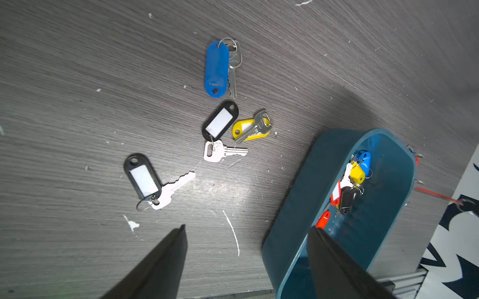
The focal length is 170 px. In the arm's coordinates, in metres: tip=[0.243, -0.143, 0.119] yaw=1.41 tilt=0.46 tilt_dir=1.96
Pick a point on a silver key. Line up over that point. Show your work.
Silver key: pixel (220, 152)
Spot straight below the gripper: (206, 170)
Offset right in the picture ≈ 0.016 m
Offset up in the picture ≈ 0.019 m
Picture right, in the arm's axes = (cos(yaw), sin(yaw)) = (cos(1.41), sin(1.41)) = (0.160, 0.987)
Picture up, in the arm's axes = (-sin(yaw), cos(yaw)) = (-0.987, 0.160)
Move = offset right × picture right + offset up × picture up = 0.016 × (0.160, 0.987) + 0.019 × (-0.987, 0.160) = (-0.016, 0.019) m
Target = tip + move = (0.243, -0.143) + (-0.016, 0.019) = (0.227, -0.124) m
Length of the move = √((-0.016)² + 0.019²) = 0.025 m
Lined up before moving (within 0.02 m)? 0.025 ≥ 0.02, so no
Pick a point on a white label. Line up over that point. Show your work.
White label: pixel (223, 117)
Spot straight below the gripper: (206, 170)
Offset right in the picture ≈ 0.020 m
Offset up in the picture ≈ 0.055 m
Picture right, in the arm's axes = (cos(yaw), sin(yaw)) = (cos(1.41), sin(1.41)) = (0.160, 0.987)
Picture up, in the arm's axes = (-sin(yaw), cos(yaw)) = (-0.987, 0.160)
Move = offset right × picture right + offset up × picture up = 0.020 × (0.160, 0.987) + 0.055 × (-0.987, 0.160) = (-0.051, 0.029) m
Target = tip + move = (0.243, -0.143) + (-0.051, 0.029) = (0.192, -0.114) m
Length of the move = √((-0.051)² + 0.029²) = 0.059 m
Lined up before moving (within 0.02 m)? 0.059 ≥ 0.02, so no
